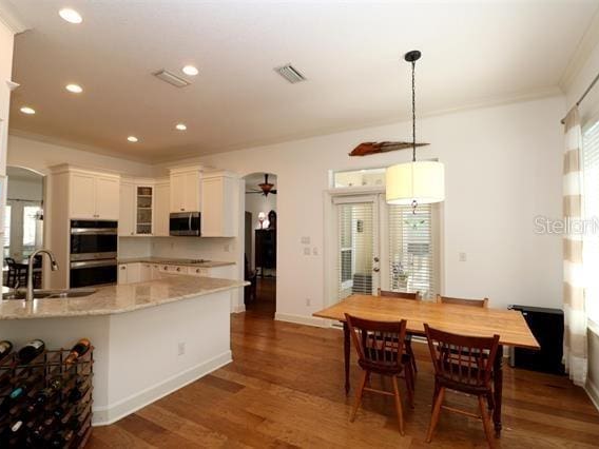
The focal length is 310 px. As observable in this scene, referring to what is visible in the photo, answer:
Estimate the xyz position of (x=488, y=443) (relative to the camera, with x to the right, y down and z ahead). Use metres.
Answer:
(1.26, 1.46, 2.05)

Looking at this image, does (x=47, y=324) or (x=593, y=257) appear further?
(x=593, y=257)

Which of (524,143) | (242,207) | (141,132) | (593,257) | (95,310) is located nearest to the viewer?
(95,310)

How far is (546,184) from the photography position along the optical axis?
11.4ft

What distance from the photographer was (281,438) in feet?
7.10

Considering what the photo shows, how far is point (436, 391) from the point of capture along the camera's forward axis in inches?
87.8

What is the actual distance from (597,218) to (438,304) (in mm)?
1512

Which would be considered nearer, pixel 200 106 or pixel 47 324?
pixel 47 324

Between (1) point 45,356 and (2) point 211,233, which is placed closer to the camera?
(1) point 45,356

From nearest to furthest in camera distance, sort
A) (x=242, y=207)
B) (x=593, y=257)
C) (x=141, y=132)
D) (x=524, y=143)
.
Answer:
(x=593, y=257) → (x=524, y=143) → (x=141, y=132) → (x=242, y=207)

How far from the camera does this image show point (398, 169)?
258 centimetres

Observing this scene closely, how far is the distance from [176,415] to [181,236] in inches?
156

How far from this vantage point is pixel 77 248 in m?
4.89

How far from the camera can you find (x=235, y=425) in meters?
2.31

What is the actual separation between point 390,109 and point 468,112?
3.14 ft

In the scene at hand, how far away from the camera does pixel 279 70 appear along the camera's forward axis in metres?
2.97

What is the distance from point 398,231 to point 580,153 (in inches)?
80.8

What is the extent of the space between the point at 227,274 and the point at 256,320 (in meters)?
1.01

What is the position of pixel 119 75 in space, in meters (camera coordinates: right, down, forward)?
(-1.82, -1.51, 3.07)

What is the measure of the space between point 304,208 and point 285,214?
38 cm

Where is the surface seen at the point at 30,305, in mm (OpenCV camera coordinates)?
(-1946, 583, 2184)

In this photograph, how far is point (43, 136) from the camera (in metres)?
4.96

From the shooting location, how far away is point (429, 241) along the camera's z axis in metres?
4.12
